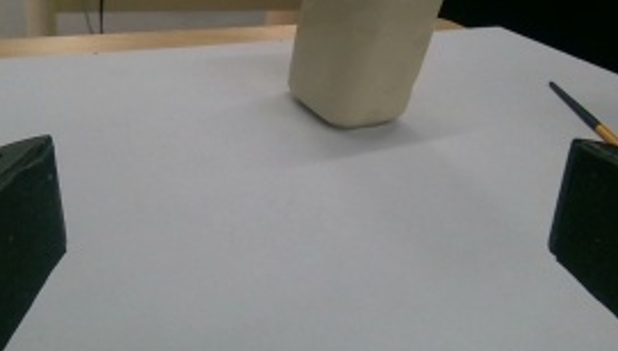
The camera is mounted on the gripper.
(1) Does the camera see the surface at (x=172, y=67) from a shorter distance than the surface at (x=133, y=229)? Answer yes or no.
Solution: No.
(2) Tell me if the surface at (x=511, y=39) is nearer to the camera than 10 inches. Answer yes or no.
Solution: No.
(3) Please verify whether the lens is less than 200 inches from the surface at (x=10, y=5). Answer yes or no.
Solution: Yes.
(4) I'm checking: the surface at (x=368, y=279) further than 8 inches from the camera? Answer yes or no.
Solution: Yes.
